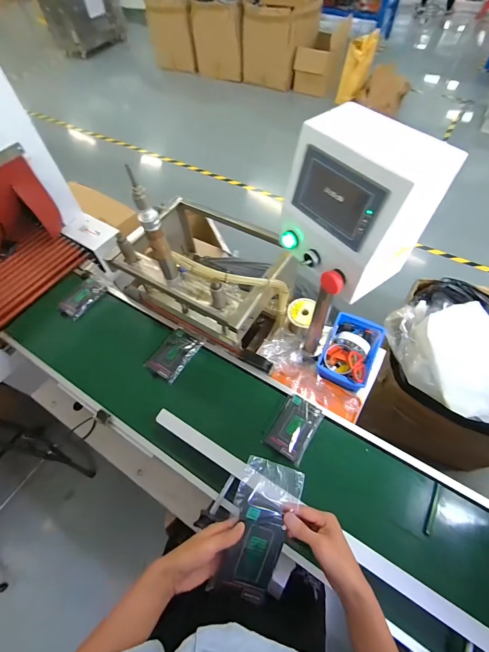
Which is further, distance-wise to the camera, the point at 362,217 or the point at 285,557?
the point at 285,557

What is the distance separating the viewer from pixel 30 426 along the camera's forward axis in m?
1.261

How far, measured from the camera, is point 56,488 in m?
1.270

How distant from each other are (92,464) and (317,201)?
4.752ft

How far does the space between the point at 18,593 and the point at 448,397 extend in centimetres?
172.3

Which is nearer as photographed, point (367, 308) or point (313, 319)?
point (313, 319)

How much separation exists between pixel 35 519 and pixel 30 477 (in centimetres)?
16.7

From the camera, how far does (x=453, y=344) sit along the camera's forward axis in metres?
1.020

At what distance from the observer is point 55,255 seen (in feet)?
3.256

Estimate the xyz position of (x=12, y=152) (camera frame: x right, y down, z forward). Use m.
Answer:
(-0.658, -0.494, 0.835)

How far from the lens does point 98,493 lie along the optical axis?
1295mm

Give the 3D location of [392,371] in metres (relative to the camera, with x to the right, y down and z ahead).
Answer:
(0.498, 0.152, 0.992)

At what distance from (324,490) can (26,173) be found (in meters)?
1.207

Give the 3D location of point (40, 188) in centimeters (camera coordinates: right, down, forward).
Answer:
(-65.3, -43.8, 93.9)

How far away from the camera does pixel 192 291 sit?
65.3 cm

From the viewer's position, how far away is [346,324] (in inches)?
33.58

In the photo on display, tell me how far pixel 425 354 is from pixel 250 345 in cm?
57.2

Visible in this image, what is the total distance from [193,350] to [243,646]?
1.808 ft

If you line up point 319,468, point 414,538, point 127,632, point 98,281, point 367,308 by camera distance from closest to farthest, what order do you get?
1. point 127,632
2. point 414,538
3. point 319,468
4. point 98,281
5. point 367,308

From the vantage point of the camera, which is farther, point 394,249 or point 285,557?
point 285,557

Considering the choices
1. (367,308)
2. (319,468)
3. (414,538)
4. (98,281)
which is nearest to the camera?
(414,538)

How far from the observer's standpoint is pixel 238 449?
2.118ft

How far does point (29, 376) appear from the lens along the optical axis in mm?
982
